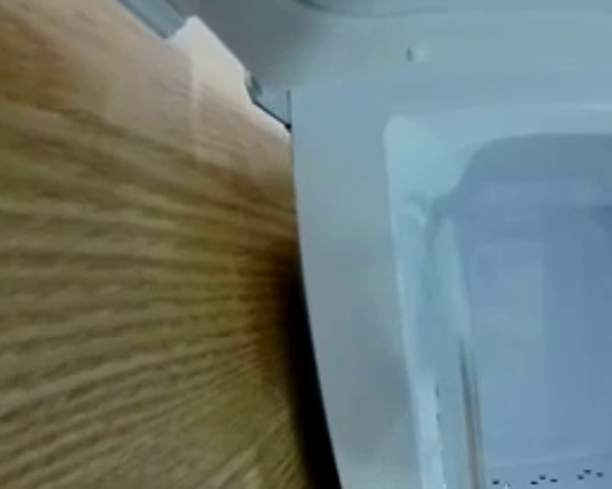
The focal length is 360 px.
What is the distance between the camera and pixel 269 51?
8.5 cm

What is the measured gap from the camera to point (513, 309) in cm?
29.1

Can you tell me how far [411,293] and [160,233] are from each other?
72 mm

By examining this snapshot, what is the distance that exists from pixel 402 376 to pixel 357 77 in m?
0.082

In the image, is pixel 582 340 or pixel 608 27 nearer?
pixel 608 27

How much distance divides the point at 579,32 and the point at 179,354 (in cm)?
12.0

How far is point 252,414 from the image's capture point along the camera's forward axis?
0.106 metres

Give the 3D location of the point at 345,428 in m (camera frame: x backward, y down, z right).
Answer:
(-0.101, 0.055, 0.009)

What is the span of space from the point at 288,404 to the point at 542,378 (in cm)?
28.2

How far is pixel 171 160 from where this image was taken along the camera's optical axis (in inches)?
3.78

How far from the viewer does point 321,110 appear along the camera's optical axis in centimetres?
10.5

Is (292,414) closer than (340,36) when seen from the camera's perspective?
No

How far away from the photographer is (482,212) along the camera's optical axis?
0.290 meters

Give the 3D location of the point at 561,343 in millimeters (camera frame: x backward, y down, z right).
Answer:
(-269, 87, 235)

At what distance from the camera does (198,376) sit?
3.57 inches

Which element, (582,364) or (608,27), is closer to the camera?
(608,27)

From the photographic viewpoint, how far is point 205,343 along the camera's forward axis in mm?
96
